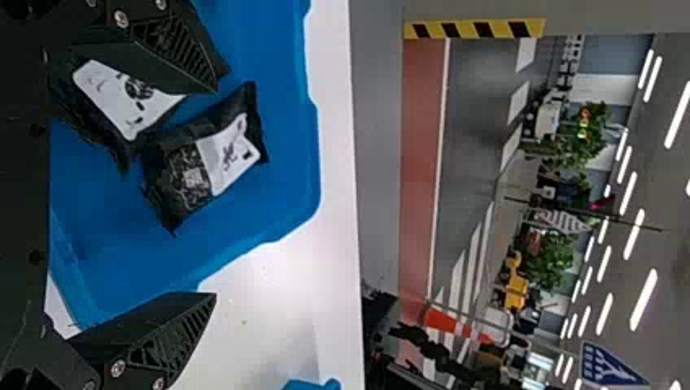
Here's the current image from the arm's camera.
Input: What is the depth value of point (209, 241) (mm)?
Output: 312
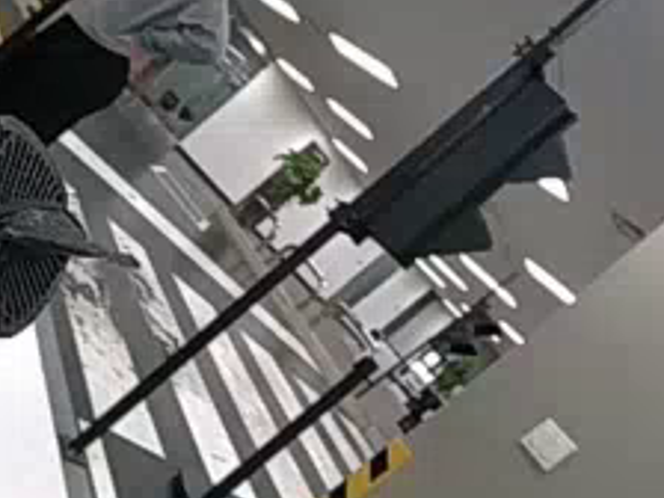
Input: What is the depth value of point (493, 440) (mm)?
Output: 2214
